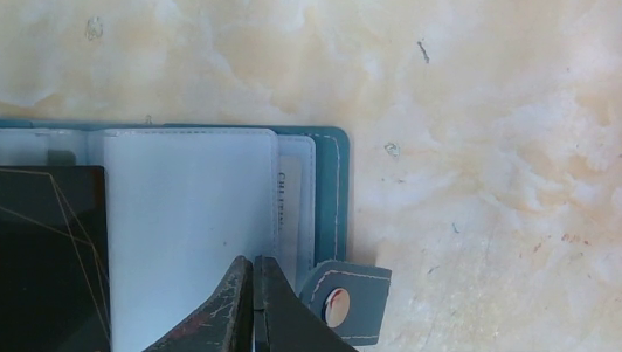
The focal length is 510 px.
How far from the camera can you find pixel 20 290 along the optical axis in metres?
0.138

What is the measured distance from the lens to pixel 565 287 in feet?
0.516

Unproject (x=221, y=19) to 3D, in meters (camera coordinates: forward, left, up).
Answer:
(0.160, 0.029, 0.050)

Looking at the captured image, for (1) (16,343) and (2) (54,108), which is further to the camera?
(2) (54,108)

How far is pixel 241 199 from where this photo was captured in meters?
0.151

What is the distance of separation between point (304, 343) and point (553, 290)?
10.5cm

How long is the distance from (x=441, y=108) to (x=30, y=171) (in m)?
0.124

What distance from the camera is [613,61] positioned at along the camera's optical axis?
0.518 feet

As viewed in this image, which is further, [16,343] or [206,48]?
[206,48]

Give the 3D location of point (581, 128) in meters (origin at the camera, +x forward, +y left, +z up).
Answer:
(0.158, -0.081, 0.014)

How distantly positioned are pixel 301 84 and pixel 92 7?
0.073 metres

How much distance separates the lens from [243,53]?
160mm

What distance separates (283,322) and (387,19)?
10.5cm

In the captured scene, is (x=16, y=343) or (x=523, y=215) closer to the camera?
(x=16, y=343)

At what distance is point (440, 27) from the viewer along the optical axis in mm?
159

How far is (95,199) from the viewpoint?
0.484 feet

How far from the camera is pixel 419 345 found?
158mm

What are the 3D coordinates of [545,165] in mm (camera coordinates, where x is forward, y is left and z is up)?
(158, -70, 3)

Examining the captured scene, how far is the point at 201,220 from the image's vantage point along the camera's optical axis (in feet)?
0.494

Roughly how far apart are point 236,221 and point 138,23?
0.072m

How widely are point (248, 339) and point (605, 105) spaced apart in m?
0.130
